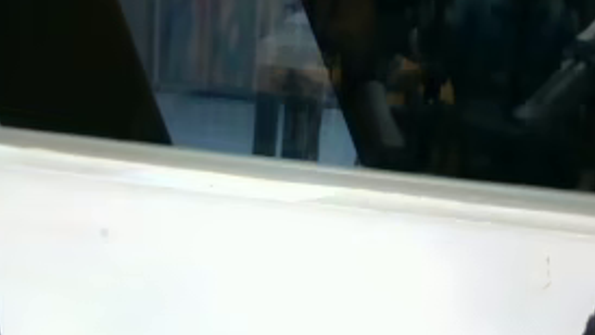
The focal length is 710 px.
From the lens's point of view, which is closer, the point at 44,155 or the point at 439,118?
the point at 439,118

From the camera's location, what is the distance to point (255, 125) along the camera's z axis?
2.436 ft

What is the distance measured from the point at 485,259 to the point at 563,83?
18.9cm

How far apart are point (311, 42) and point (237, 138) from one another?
13.1 centimetres

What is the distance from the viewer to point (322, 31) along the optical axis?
698 mm

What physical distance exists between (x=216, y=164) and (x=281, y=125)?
82 millimetres

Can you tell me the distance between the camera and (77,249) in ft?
2.599

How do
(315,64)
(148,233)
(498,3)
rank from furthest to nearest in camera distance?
(148,233)
(315,64)
(498,3)

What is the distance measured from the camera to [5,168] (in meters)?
0.775

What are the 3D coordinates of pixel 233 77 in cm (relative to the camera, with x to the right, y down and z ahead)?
(-6.7, -9.4, 73.0)

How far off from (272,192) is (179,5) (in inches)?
8.51

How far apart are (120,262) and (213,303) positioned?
0.112 metres

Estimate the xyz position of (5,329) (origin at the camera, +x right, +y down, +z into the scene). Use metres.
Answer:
(-0.340, 0.187, 0.843)

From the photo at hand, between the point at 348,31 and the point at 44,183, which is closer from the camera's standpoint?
the point at 348,31

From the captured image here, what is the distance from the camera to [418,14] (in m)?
0.676

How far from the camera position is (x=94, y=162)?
0.766m

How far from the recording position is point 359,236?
0.733 meters

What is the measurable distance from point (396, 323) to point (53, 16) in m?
0.489

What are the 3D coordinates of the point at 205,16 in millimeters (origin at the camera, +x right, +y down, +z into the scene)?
(-95, -156, 716)

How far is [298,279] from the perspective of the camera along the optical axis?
75.9 centimetres

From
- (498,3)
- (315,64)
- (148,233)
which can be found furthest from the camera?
(148,233)

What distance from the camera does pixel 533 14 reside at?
0.657m

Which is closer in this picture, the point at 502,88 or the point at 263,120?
the point at 502,88
